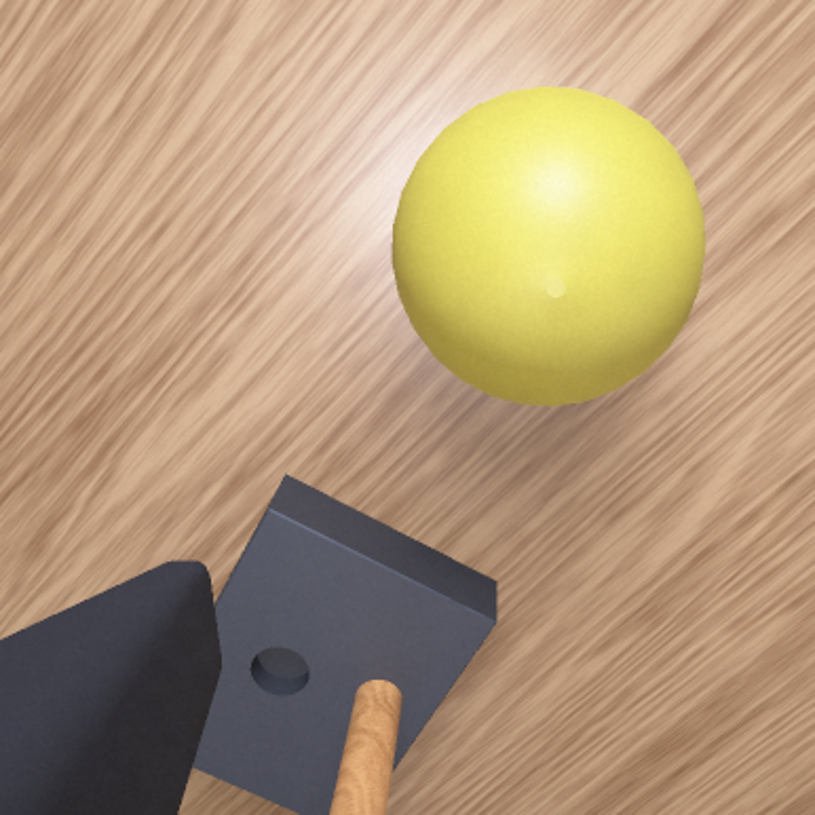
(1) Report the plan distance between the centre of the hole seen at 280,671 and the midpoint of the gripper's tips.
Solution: 116 mm
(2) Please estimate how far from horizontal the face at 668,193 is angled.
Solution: 54 deg
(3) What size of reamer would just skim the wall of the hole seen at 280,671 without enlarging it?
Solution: 16 mm
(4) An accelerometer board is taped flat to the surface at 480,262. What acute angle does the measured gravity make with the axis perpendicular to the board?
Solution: 24 deg
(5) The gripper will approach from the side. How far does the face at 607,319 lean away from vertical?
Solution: 67 deg
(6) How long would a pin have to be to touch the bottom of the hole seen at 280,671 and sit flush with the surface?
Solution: 8 mm
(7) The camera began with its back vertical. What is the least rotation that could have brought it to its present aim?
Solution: 68 deg
